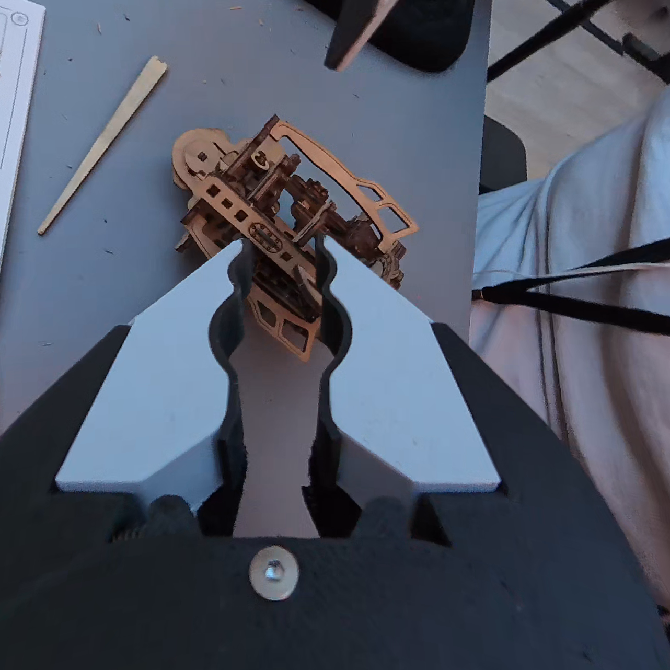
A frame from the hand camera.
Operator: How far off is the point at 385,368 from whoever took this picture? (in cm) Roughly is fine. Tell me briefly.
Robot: Somewhere near 9 centimetres.
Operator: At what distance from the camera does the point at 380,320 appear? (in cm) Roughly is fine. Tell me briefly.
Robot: It's 10 centimetres away.
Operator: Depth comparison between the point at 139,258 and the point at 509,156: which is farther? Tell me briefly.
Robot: Probably the point at 509,156.
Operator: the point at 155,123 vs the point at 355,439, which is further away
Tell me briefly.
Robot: The point at 155,123 sits farther back.
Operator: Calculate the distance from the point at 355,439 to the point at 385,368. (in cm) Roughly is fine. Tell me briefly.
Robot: They're about 2 centimetres apart.
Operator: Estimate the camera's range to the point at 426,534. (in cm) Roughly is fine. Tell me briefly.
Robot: Its depth is about 7 centimetres.
